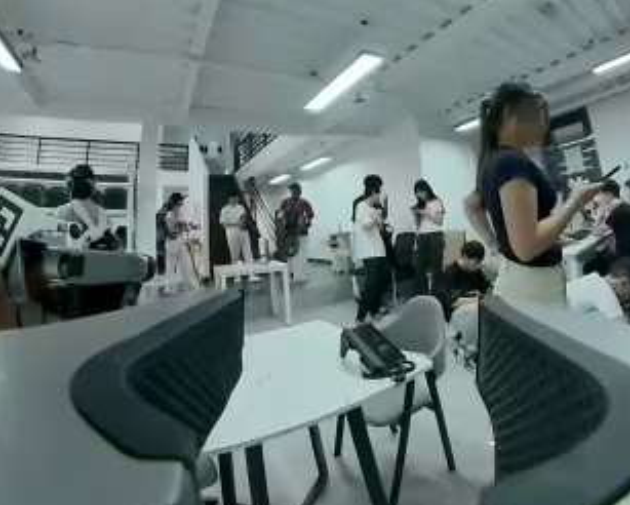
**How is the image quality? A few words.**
Slightly blurry, with muted colours

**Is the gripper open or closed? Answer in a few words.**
Open, with nothing between the jaws

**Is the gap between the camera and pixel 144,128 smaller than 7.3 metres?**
Yes

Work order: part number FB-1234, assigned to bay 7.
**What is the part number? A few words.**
FB-1234

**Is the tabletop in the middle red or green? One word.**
White

